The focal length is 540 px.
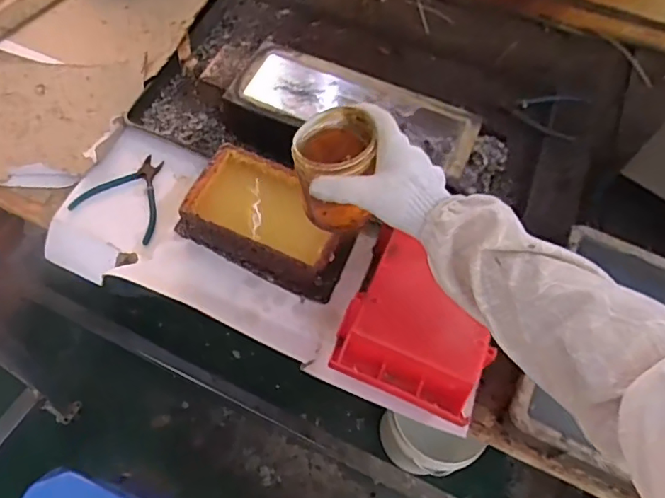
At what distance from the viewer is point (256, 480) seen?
1.327 m

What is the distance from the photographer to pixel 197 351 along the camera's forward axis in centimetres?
146.6

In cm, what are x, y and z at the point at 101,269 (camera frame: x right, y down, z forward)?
(-31.6, 2.7, 70.6)

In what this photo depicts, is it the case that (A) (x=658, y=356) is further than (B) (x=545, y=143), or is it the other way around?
(B) (x=545, y=143)

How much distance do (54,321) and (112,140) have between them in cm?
74.7

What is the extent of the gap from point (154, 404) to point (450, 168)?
1.002 m

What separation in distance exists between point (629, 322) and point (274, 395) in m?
1.175

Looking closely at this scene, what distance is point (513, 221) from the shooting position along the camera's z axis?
455mm

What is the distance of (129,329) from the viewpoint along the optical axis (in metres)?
1.363

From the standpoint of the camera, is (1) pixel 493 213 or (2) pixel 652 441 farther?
(1) pixel 493 213

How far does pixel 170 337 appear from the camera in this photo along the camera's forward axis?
145.0cm

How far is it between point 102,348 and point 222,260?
823 mm

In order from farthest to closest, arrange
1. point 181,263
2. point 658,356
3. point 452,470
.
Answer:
point 452,470 > point 181,263 > point 658,356

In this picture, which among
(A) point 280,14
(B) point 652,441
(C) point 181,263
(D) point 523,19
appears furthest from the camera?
(D) point 523,19

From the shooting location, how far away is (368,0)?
110.5cm

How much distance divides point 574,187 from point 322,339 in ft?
1.671

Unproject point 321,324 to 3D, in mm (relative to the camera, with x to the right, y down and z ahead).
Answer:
(-16, 97, 697)

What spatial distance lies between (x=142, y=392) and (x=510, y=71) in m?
1.112

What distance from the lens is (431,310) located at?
0.591 metres

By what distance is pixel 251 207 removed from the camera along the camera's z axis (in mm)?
770

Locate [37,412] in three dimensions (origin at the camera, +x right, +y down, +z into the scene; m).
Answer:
(-0.729, 0.406, 1.242)

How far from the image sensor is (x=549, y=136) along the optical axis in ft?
2.932
